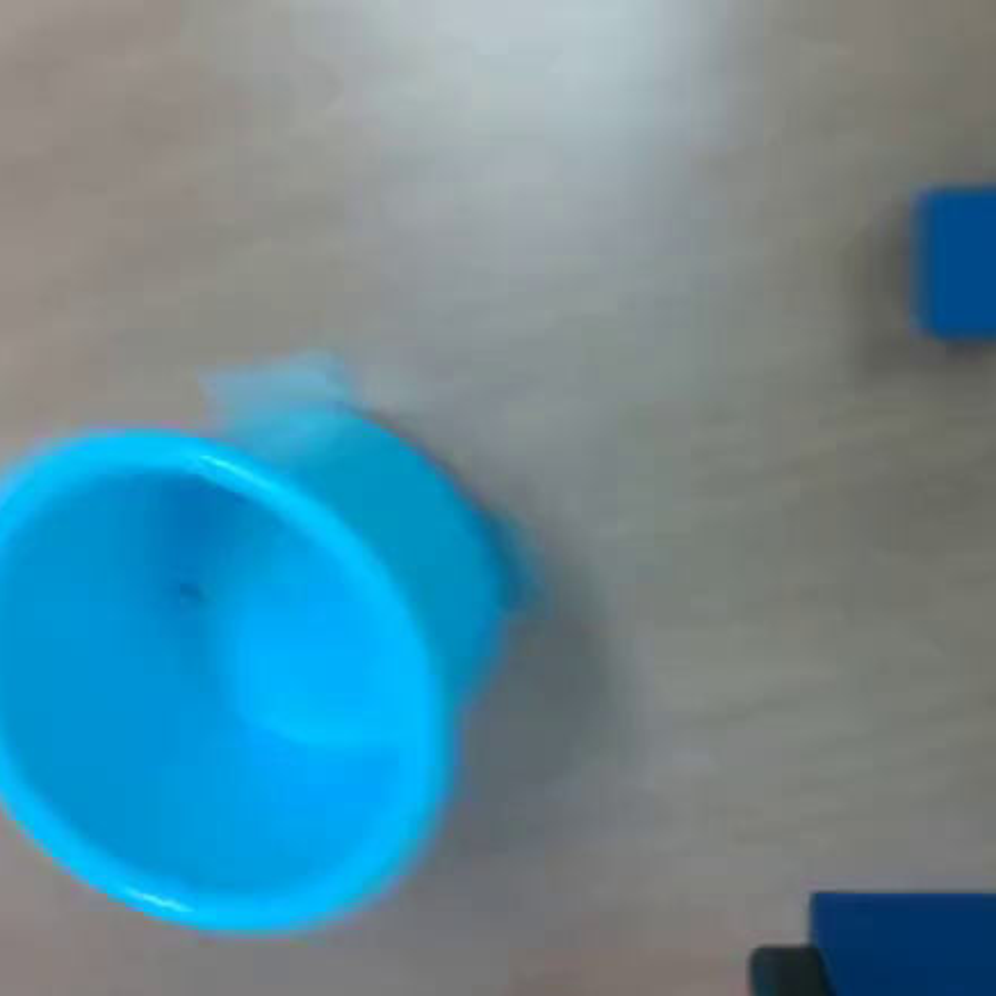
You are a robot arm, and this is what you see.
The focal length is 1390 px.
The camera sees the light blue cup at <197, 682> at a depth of 33.5 cm.
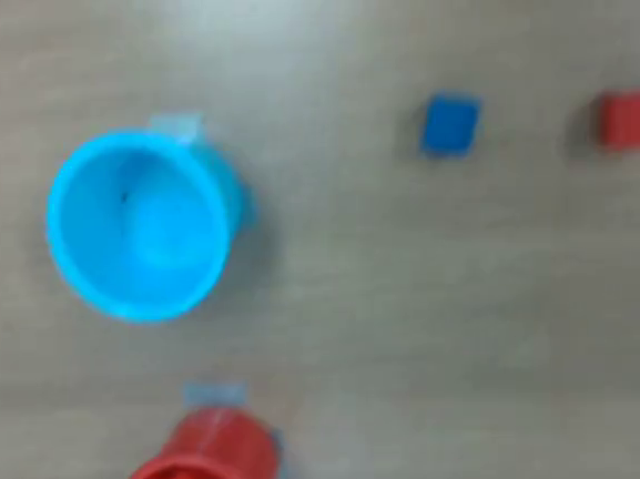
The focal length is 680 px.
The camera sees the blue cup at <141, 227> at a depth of 42.9 cm.
